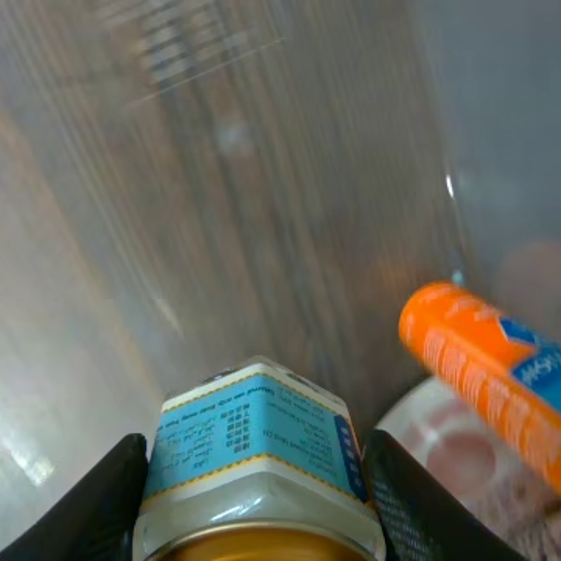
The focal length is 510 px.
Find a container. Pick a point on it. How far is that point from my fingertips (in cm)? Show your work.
Where the fingertips would meet: at (256, 461), depth ≈ 9.5 cm
Container: at (254, 490), depth ≈ 7.0 cm
Forward = object depth - fingertip depth = 7.0 - 9.5 = -2.5 cm
Right of the fingertips ≈ 0.0 cm
Down from the fingertips ≈ -0.5 cm
Straight-line distance = sqrt(forward^2 + right^2 + down^2) = sqrt((-2.5)^2 + 0.0^2 + (-0.5)^2) = 2.5 cm
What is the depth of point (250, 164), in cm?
15.3
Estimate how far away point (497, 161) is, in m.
0.17
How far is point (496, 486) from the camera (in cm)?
13.8
